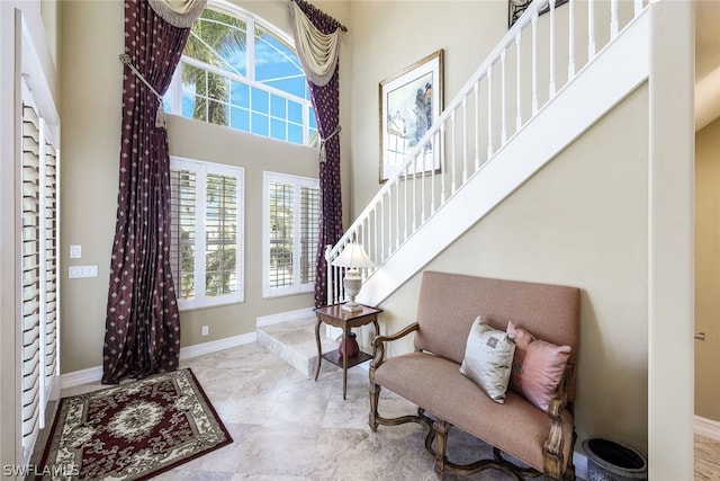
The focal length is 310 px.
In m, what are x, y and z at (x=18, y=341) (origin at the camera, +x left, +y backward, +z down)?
(1.58, -1.42, 0.47)

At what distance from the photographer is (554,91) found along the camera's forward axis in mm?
1963

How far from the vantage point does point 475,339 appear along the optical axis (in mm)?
1937

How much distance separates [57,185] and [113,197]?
41 centimetres

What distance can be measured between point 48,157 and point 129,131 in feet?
2.45

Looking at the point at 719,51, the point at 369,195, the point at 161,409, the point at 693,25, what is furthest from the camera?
the point at 369,195

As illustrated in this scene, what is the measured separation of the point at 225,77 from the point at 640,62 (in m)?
4.15

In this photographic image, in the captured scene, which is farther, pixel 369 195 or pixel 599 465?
pixel 369 195

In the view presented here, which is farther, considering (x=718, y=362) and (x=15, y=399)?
(x=718, y=362)

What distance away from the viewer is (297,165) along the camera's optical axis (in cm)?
449

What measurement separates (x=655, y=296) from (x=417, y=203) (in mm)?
2749

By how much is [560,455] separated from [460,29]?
13.6 ft

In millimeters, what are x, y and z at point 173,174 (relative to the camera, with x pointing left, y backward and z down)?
(2104, -3461, -750)

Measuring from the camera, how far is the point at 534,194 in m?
2.07

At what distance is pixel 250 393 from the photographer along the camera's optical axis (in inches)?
109

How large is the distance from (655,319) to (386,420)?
1667 mm

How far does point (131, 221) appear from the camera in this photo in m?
3.04

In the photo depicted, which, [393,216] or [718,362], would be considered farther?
[393,216]

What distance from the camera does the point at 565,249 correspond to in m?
1.95

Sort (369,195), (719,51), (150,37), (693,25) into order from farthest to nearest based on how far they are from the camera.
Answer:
1. (369,195)
2. (150,37)
3. (719,51)
4. (693,25)

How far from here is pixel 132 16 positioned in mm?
3080

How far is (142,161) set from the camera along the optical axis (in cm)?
310

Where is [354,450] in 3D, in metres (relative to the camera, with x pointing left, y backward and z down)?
(0.03, -2.05, 1.40)
